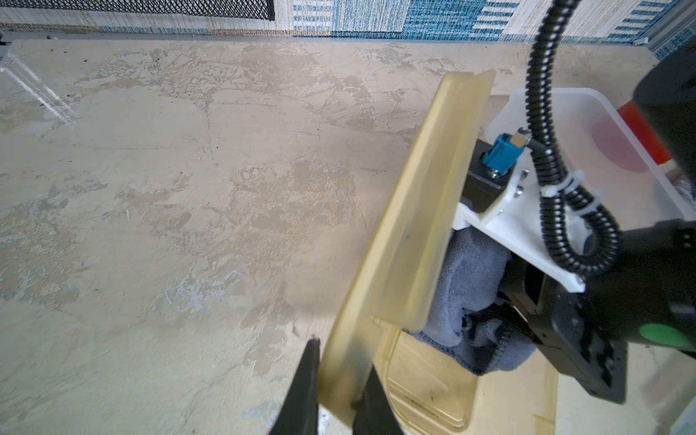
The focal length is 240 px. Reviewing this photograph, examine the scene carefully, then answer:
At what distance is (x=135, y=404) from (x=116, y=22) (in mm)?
468

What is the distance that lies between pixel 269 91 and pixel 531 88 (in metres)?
0.309

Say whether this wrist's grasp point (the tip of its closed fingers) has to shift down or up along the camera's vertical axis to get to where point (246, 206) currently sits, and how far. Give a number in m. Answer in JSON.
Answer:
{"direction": "up", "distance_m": 0.055}

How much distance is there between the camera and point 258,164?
0.290 m

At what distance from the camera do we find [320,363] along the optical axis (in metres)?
0.078

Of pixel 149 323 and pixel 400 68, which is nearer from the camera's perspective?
pixel 149 323

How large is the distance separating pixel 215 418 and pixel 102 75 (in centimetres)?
40.7

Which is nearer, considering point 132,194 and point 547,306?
point 547,306

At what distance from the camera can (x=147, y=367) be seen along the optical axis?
201 mm

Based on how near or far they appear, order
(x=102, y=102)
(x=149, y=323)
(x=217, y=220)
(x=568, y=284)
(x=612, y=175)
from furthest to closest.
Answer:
(x=612, y=175)
(x=102, y=102)
(x=217, y=220)
(x=149, y=323)
(x=568, y=284)

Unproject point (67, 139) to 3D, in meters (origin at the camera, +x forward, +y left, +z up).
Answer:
(0.278, 0.308, 0.077)

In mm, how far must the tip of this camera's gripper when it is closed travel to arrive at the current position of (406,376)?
169

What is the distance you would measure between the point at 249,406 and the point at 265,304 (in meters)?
0.074

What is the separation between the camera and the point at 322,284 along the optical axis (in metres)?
0.243

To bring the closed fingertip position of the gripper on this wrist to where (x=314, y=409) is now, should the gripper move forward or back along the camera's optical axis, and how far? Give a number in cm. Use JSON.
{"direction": "back", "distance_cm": 2.6}

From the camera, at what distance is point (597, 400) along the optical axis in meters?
0.226

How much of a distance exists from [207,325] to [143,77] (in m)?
0.319

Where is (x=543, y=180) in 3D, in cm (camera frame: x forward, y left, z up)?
(12.6, -10.7, 1.5)

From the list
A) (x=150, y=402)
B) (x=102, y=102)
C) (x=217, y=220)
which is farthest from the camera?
(x=102, y=102)

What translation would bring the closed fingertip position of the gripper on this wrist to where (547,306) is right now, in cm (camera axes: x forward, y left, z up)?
(4.2, -11.9, 0.0)

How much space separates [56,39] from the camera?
340mm

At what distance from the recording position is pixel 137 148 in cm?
28.2

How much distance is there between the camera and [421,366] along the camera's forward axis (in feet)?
0.743

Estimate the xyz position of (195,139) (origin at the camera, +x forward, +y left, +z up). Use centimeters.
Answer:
(29.5, 17.1, 8.1)

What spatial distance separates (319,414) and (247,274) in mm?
130

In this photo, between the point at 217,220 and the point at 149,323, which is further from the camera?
the point at 217,220

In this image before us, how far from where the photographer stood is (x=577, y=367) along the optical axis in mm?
138
